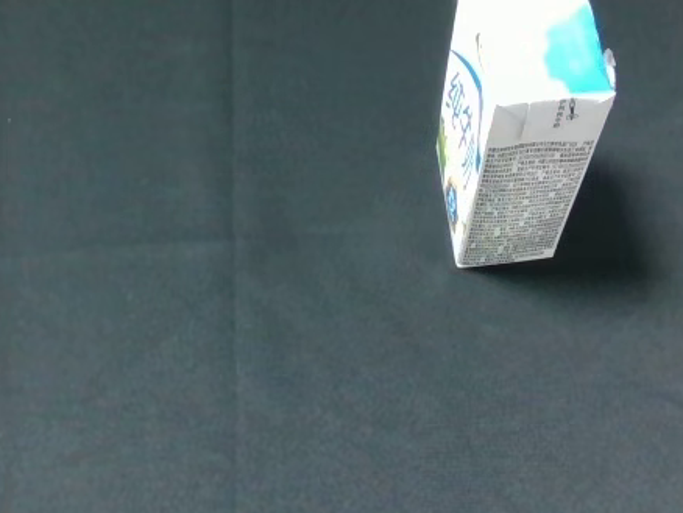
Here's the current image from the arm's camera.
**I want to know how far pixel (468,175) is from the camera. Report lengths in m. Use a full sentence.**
Relative to the camera, pixel (468,175) sits at a depth of 0.367 metres.

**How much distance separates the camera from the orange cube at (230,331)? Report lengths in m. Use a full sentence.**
I can't see the orange cube here.

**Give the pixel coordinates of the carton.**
(515,133)

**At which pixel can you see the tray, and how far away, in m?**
I don't see the tray anywhere in the frame.

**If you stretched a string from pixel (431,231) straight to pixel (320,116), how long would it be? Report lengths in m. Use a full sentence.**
The segment joining pixel (431,231) and pixel (320,116) has a length of 0.081 metres.

